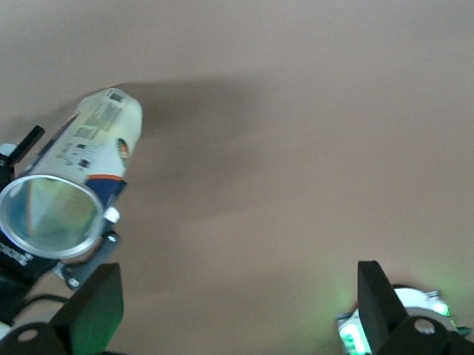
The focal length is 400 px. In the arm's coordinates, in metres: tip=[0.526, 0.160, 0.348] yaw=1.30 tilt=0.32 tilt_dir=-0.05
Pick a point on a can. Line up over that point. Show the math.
Can: at (51, 211)
Spot straight below the gripper: (233, 54)
Offset right in the picture ≈ -0.163 m
Offset up in the picture ≈ -0.090 m
Picture right, in the arm's axes = (cos(yaw), sin(yaw)) = (cos(1.30), sin(1.30)) = (0.267, 0.964)
Picture up, in the arm's axes = (-sin(yaw), cos(yaw)) = (-0.964, 0.267)
Move = offset right × picture right + offset up × picture up = -0.163 × (0.267, 0.964) + (-0.090) × (-0.964, 0.267) = (0.043, -0.181) m
New position = tip + move = (0.526, 0.160) + (0.043, -0.181) = (0.569, -0.021) m
Distance to move = √(0.043² + (-0.181)²) = 0.186 m
Already lined up (within 0.02 m)? 0.186 ≥ 0.02, so no
